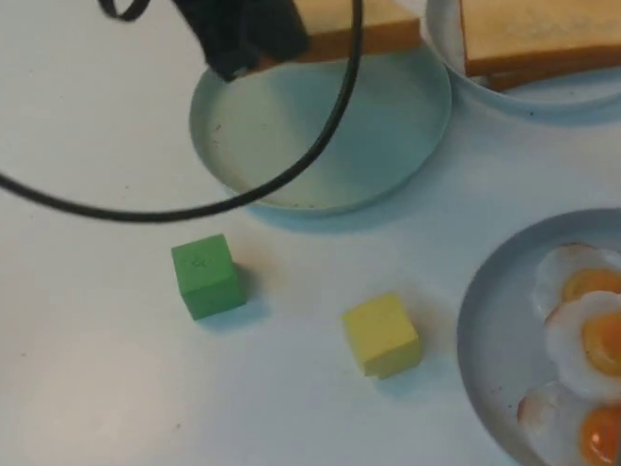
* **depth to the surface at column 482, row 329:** 50.9 centimeters
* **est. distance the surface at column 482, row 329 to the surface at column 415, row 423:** 7.1 centimeters
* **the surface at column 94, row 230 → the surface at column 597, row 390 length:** 34.3 centimeters
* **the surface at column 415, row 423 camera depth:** 48.7 centimeters
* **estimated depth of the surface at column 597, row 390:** 46.7 centimeters
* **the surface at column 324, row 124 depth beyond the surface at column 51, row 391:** 8.3 centimeters
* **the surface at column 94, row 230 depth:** 59.2 centimeters
